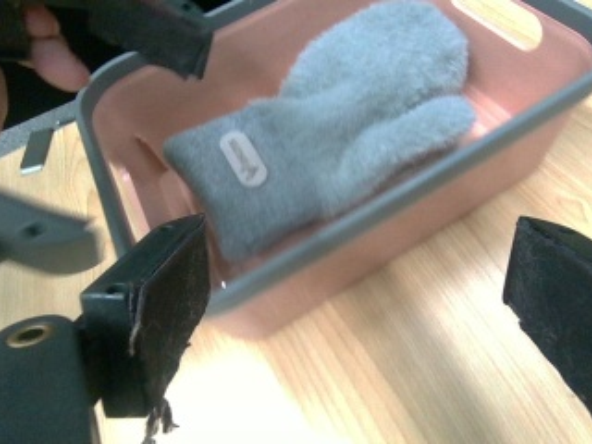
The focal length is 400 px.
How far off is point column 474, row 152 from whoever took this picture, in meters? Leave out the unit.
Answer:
0.174
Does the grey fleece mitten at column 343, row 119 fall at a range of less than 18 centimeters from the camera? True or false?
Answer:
false
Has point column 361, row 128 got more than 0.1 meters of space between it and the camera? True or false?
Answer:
true
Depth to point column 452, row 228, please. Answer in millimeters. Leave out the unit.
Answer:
253
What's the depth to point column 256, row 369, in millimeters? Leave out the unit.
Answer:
234
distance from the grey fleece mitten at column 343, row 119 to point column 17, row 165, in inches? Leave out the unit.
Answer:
11.9
